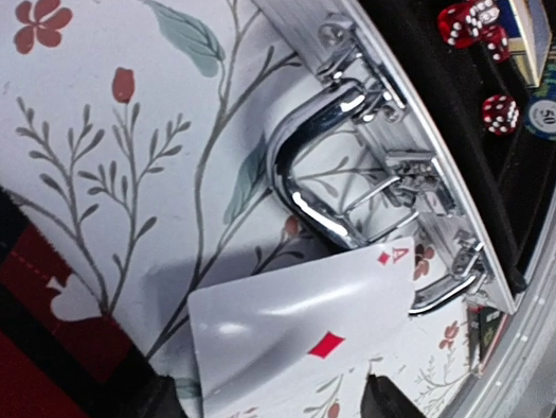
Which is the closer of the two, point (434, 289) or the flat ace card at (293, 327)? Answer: flat ace card at (293, 327)
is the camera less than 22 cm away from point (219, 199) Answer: yes
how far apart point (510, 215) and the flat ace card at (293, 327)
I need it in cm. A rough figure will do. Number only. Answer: 14
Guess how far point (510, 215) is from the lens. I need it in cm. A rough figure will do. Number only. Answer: 17
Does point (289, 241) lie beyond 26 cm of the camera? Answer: no
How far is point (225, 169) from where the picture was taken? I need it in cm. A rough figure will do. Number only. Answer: 10
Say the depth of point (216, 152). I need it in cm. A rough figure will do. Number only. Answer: 10
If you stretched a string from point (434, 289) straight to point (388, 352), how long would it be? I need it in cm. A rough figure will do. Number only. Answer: 4
